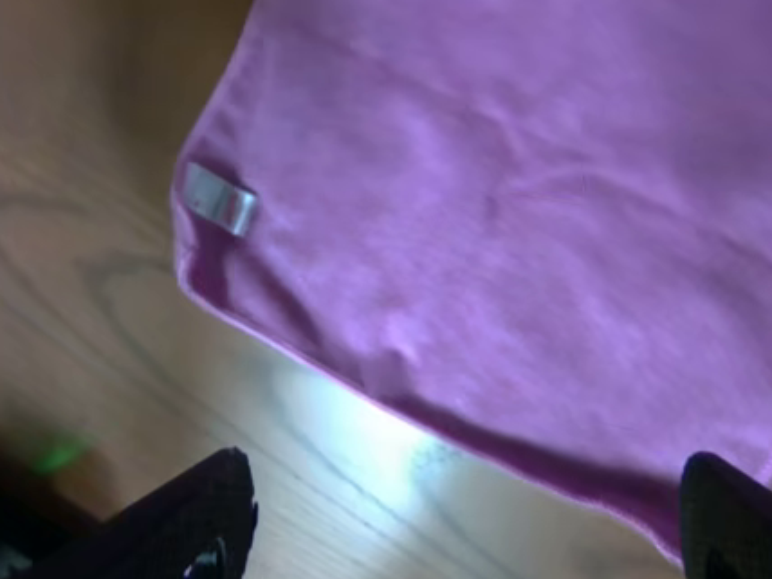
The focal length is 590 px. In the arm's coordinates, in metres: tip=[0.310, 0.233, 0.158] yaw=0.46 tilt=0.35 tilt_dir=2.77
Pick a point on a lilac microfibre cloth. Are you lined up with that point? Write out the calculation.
Lilac microfibre cloth: at (623, 177)
Spot straight below the gripper: (554, 300)
Error right in the image ≈ 0.026 m
Error up in the image ≈ 0.053 m
Image right, in the arm's axes = (cos(yaw), sin(yaw)) = (cos(0.46), sin(0.46)) = (0.896, 0.444)
Image up, in the arm's axes = (-sin(yaw), cos(yaw)) = (-0.444, 0.896)
Move = error right · image right + error up · image up = 0.026 · (0.896, 0.444) + 0.053 · (-0.444, 0.896) = (0.000, 0.059) m
Goal = tip + move = (0.310, 0.233) + (0.000, 0.059) = (0.310, 0.292) m
Length of the move = √(0.000² + 0.059²) = 0.059 m
Lined up (within 0.02 m)? 0.059 ≥ 0.02, so no
